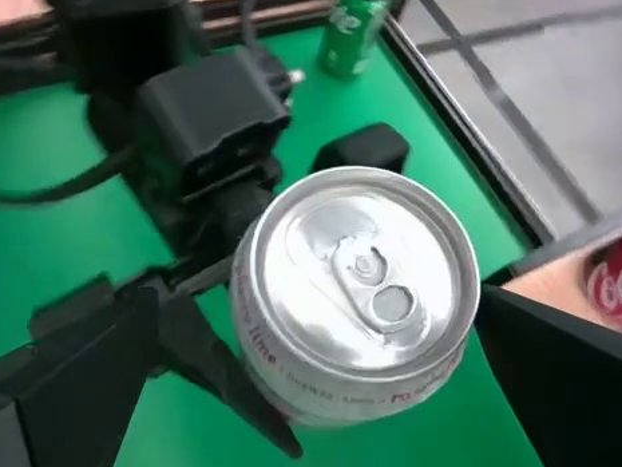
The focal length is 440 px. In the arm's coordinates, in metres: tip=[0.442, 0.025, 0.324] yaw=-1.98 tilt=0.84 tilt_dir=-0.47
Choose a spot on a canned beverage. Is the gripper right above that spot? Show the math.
Canned beverage: pixel (357, 304)
Going straight down, the gripper lands at: (327, 307)
Error right in the image: about 0.006 m
Error up in the image: about -0.002 m
Image right, in the arm's axes = (cos(yaw), sin(yaw)) = (cos(-1.98), sin(-1.98)) = (-0.398, -0.917)
Image up, in the arm's axes = (-sin(yaw), cos(yaw)) = (0.917, -0.398)
Move = error right * image right + error up * image up = 0.006 * (-0.398, -0.917) + (-0.002) * (0.917, -0.398) = (-0.004, -0.005) m
Goal = tip + move = (0.442, 0.025) + (-0.004, -0.005) = (0.438, 0.020) m
Length of the move = sqrt((-0.004)^2 + (-0.005)^2) = 0.006 m
Lined up (within 0.02 m)? 0.006 < 0.02, so yes
